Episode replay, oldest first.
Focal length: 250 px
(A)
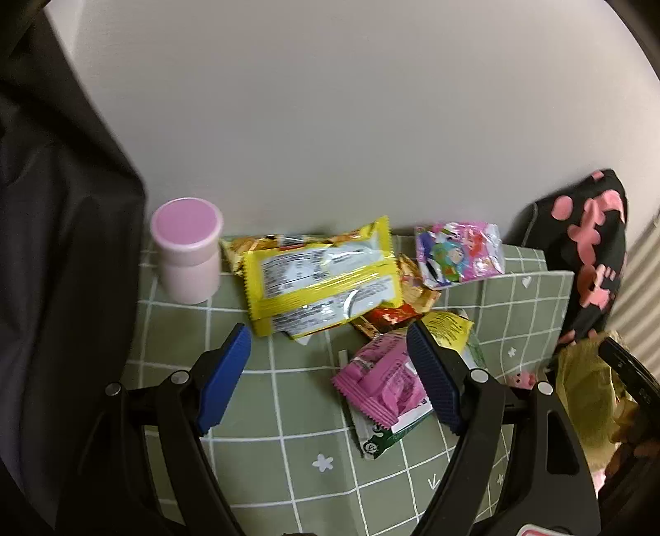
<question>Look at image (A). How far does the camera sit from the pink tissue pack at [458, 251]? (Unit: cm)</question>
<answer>22.8 cm.</answer>
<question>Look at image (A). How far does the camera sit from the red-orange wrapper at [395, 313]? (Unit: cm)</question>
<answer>Somewhere near 21.1 cm.</answer>
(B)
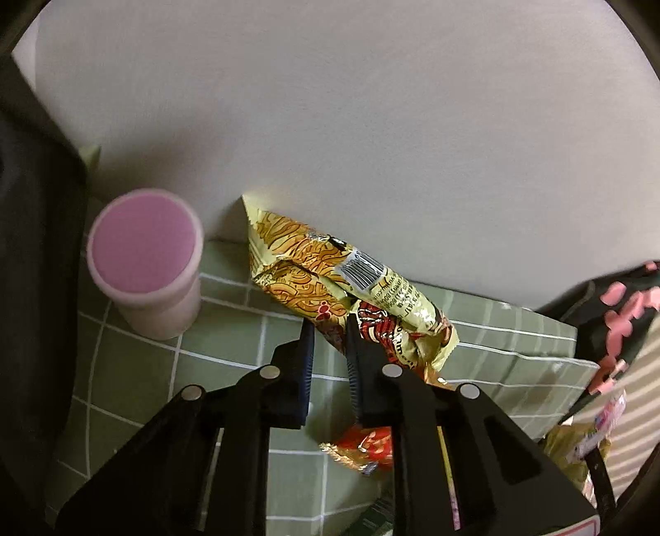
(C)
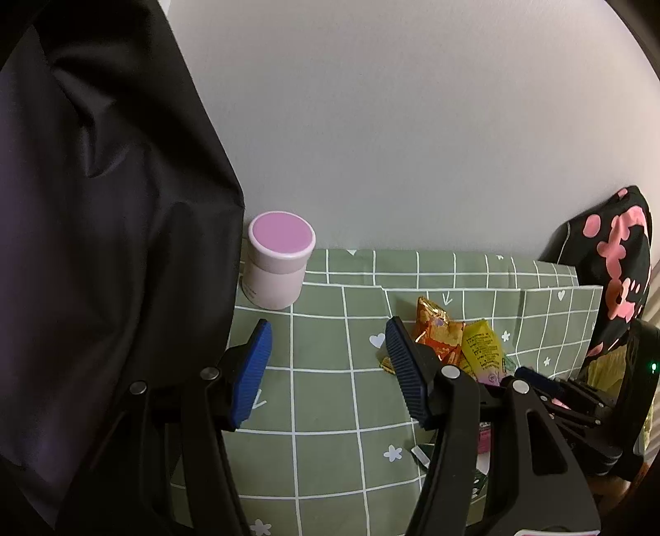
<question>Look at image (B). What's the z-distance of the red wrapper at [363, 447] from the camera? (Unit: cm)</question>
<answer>About 11.3 cm from the camera.</answer>
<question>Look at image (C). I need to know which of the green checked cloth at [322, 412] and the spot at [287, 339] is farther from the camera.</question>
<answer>Probably the spot at [287, 339].</answer>
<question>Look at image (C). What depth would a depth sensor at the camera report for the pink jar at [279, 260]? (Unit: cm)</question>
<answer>16.8 cm, roughly.</answer>
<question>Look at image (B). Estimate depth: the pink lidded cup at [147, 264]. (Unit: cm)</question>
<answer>I'd say 7.0 cm.</answer>
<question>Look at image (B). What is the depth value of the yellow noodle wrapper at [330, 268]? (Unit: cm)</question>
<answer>11.4 cm from the camera.</answer>
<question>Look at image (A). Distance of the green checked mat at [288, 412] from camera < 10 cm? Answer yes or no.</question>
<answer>No</answer>
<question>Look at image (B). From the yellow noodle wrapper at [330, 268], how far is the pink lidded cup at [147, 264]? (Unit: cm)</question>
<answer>Roughly 7.6 cm.</answer>
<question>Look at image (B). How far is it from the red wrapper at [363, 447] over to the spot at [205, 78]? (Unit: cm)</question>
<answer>Around 18.7 cm, point to point.</answer>
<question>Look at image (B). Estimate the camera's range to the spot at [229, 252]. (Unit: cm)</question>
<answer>Around 15.3 cm.</answer>
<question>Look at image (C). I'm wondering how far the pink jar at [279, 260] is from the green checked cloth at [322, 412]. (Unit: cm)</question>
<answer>Roughly 11.5 cm.</answer>
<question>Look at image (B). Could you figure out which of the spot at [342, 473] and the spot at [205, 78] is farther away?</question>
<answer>The spot at [342, 473], I'd say.</answer>
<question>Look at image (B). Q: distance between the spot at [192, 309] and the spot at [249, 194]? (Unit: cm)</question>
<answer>I'd say 6.4 cm.</answer>
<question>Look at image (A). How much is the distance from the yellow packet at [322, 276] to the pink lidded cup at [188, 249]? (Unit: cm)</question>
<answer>I'd say 9.7 cm.</answer>
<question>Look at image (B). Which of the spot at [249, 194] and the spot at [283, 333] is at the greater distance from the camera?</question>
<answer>My answer is the spot at [283, 333].</answer>
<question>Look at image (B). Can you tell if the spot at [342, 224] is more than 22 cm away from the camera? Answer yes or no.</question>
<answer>No</answer>
